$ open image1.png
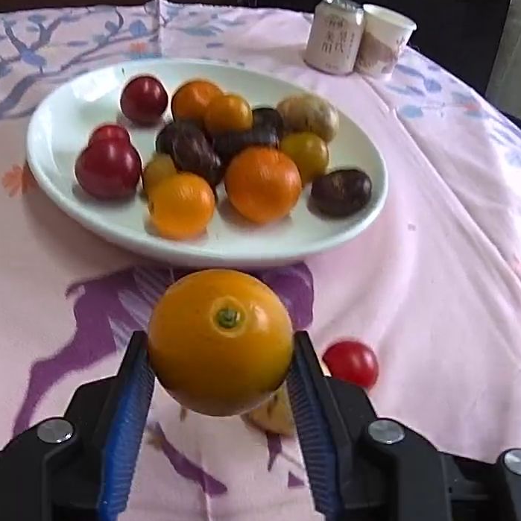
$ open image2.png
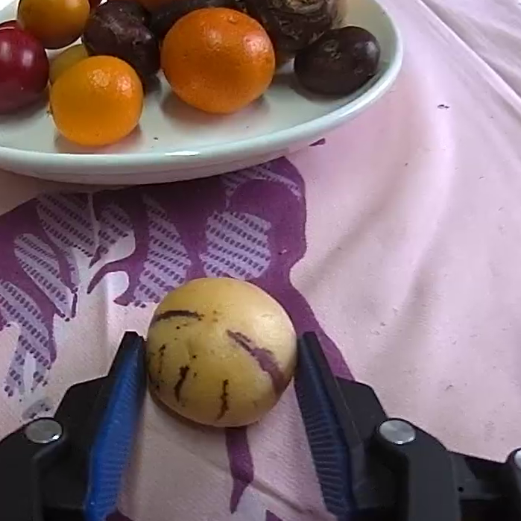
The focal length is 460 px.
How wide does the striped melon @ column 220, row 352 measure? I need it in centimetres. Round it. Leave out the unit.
4
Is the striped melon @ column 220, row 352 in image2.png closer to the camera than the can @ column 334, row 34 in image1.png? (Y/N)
Y
